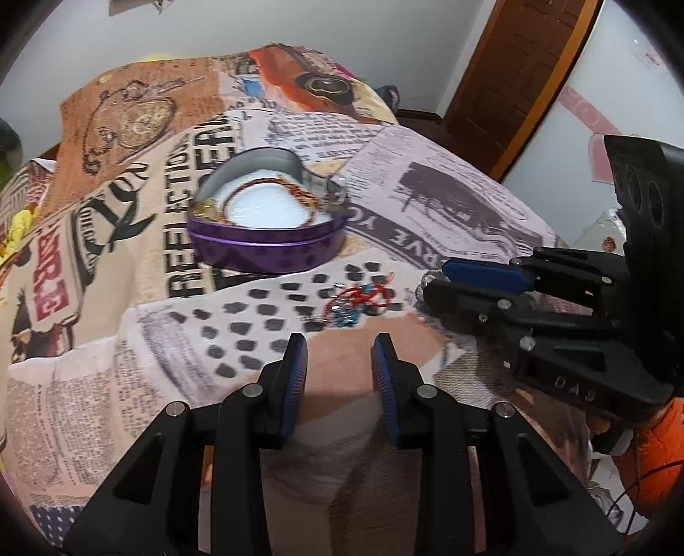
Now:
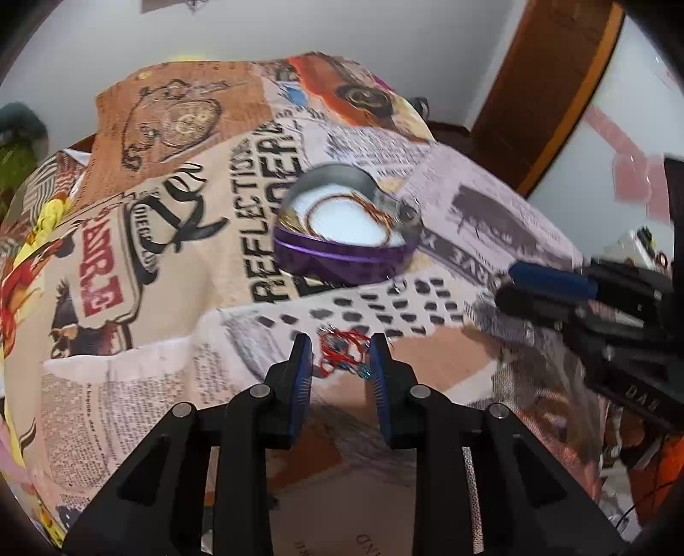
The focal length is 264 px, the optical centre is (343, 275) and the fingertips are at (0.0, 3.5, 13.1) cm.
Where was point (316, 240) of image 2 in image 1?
[233, 228]
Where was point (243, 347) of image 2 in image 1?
[156, 344]
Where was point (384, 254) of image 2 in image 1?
[306, 238]
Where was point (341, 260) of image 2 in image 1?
[258, 248]
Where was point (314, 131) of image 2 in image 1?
[257, 119]
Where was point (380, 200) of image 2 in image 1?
[308, 181]
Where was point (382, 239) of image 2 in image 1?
[304, 222]
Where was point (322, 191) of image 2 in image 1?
[245, 177]
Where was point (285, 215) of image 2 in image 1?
[200, 204]
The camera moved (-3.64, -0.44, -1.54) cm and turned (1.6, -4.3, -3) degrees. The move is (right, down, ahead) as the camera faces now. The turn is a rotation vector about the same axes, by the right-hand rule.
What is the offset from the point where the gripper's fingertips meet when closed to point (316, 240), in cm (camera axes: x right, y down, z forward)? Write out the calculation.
Same point in image 1: (233, 228)
Lens distortion: too large to triangulate
Depth: about 14.5 cm
Right of the camera = (x - centre x) * depth / focal length = (316 - 343) * 14.5 / 264 = -1.5 cm
Down from the camera = (y - centre y) * depth / focal length = (240 - 275) * 14.5 / 264 = -1.9 cm
Offset = (right, down, depth) - fingertips = (-1.5, -1.9, 14.5) - (0.0, 3.5, 13.1) = (-1.5, -5.4, 1.4) cm
Between the fingers? no
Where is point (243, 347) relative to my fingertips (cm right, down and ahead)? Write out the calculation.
Same point in image 1: (156, 344)
Lens distortion: too large to triangulate
Depth: about 12.6 cm
Right of the camera: about -5.1 cm
Down from the camera: about 3.7 cm
Offset = (right, down, depth) - fingertips = (-5.1, 3.7, 12.6) - (0.0, 3.5, 13.1) = (-5.1, 0.2, -0.5) cm
Between the fingers? no
